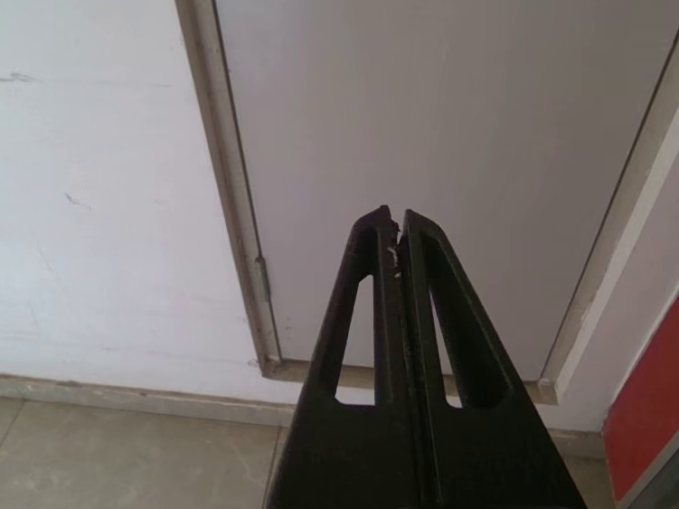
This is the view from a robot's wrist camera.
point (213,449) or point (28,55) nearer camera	point (28,55)
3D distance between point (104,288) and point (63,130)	33.3 cm
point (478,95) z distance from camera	69.9 cm
